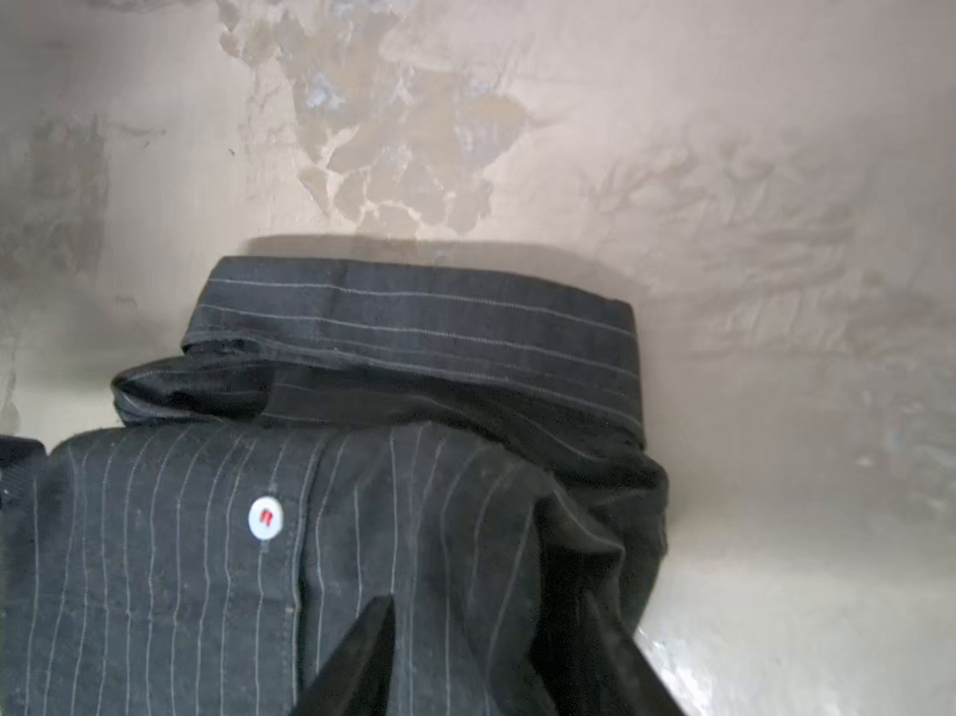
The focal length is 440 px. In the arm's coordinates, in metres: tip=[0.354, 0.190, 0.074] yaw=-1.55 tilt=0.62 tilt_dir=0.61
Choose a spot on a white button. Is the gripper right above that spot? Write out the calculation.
White button: at (264, 510)
Where the gripper would land: (489, 619)
Offset right in the picture ~ -0.075 m
Offset up in the picture ~ 0.015 m
Picture right, in the arm's axes = (cos(yaw), sin(yaw)) = (cos(-1.55), sin(-1.55)) = (0.021, -1.000)
Picture up, in the arm's axes = (-sin(yaw), cos(yaw)) = (1.000, 0.021)
Move = offset right * picture right + offset up * picture up = -0.075 * (0.021, -1.000) + 0.015 * (1.000, 0.021) = (0.013, 0.075) m
New position = tip + move = (0.354, 0.190) + (0.013, 0.075) = (0.367, 0.265) m
Length of the move = sqrt(0.013**2 + 0.075**2) = 0.076 m
Lined up (within 0.02 m)? 0.076 >= 0.02, so no
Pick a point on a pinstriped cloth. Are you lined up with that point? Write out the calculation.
Pinstriped cloth: at (423, 403)
Where the gripper would land: (489, 619)
Offset right in the picture ~ -0.035 m
Offset up in the picture ~ 0.045 m
Picture right, in the arm's axes = (cos(yaw), sin(yaw)) = (cos(-1.55), sin(-1.55)) = (0.021, -1.000)
Picture up, in the arm's axes = (-sin(yaw), cos(yaw)) = (1.000, 0.021)
Move = offset right * picture right + offset up * picture up = -0.035 * (0.021, -1.000) + 0.045 * (1.000, 0.021) = (0.044, 0.036) m
New position = tip + move = (0.354, 0.190) + (0.044, 0.036) = (0.398, 0.226) m
Length of the move = sqrt(0.044**2 + 0.036**2) = 0.057 m
Lined up (within 0.02 m)? 0.057 >= 0.02, so no
